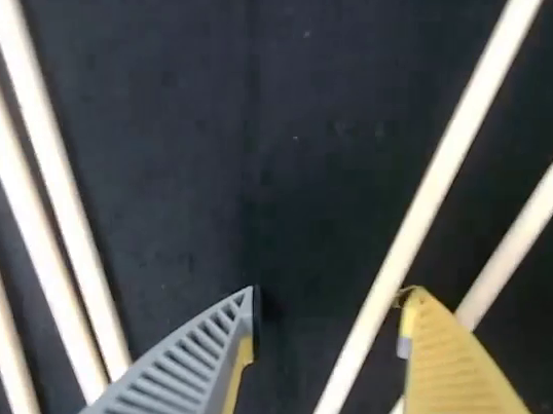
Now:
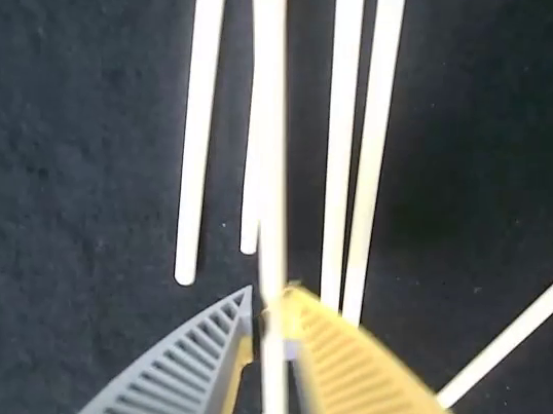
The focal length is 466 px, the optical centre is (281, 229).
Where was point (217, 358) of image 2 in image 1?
on the gripper
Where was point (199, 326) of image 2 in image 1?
on the gripper
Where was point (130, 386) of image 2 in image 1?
on the gripper
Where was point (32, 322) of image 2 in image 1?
out of view
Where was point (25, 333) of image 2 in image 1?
out of view
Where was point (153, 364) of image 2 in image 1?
on the gripper
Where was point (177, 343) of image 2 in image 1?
on the gripper
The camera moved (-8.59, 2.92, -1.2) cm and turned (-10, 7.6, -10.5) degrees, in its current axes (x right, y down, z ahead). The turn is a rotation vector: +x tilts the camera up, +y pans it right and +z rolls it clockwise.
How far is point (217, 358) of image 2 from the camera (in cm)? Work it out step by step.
Match in image 1: it moves with the camera, so can't triangulate
Estimated depth ≈ 10.2 cm
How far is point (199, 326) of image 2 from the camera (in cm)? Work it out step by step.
Match in image 1: it moves with the camera, so can't triangulate
Estimated depth ≈ 11.3 cm
